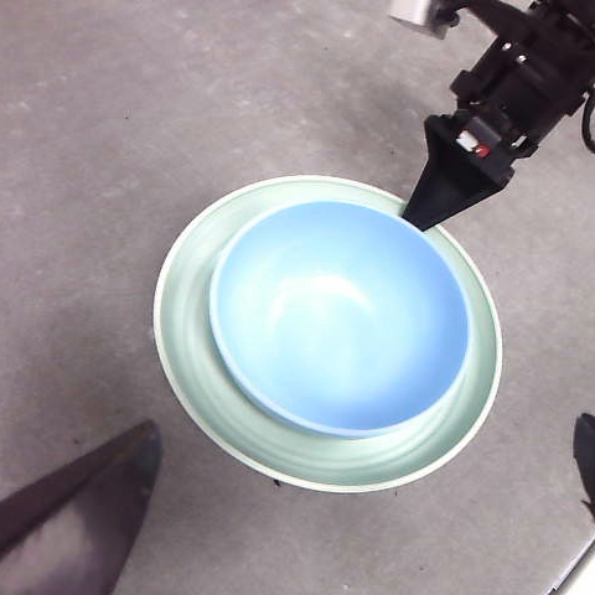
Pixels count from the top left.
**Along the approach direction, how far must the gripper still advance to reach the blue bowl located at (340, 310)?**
Around 22.6cm forward.

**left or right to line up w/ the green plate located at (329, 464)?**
Left, I think.

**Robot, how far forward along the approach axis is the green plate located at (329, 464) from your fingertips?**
It's 13.9cm.

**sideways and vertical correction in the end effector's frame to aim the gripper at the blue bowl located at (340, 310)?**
Move 2.0cm left and 6.1cm down.

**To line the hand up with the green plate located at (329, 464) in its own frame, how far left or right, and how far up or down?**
It's 2.2cm left and 11.2cm down.

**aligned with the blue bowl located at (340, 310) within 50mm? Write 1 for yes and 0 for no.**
0

